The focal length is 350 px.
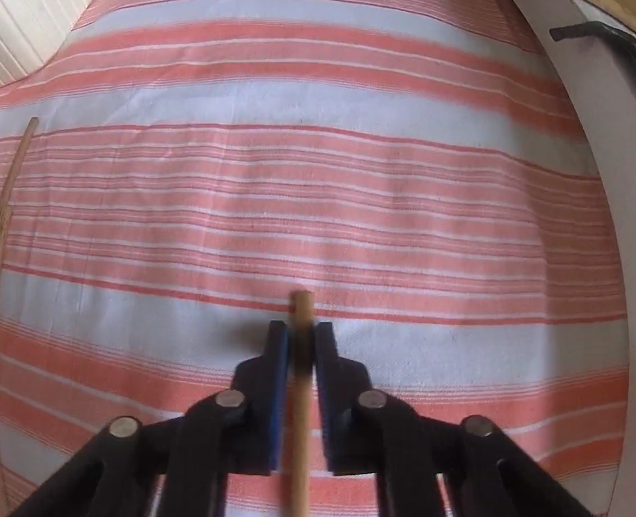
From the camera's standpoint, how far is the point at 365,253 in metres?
0.134

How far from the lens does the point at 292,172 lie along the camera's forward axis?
143 millimetres

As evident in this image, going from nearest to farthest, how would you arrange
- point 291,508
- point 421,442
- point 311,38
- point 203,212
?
point 421,442
point 291,508
point 203,212
point 311,38

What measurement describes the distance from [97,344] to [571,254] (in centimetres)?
22.0

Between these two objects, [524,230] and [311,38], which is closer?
[524,230]

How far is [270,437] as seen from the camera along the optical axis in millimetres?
70

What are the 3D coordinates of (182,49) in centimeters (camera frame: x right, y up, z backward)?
(-7.7, 12.0, -16.1)

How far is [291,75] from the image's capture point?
158mm

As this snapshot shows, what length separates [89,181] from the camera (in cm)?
14.0

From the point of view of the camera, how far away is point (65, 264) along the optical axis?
0.128m

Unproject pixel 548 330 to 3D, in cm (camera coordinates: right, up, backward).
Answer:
(10.3, -3.3, -12.7)

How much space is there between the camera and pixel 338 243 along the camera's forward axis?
5.32 inches

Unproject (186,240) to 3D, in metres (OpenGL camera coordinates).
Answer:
(-0.053, 0.007, -0.132)

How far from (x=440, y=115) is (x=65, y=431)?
9.19 inches

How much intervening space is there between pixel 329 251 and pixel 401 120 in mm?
75

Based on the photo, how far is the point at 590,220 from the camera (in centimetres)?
14.2

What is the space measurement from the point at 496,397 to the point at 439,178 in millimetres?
98

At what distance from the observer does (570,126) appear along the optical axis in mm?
159

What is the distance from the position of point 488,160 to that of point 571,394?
12.0 centimetres

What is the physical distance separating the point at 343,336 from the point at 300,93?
0.114 meters

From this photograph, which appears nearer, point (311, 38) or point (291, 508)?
point (291, 508)

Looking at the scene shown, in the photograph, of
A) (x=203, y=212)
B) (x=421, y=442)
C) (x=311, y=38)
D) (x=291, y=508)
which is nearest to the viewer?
(x=421, y=442)

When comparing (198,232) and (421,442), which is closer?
(421,442)
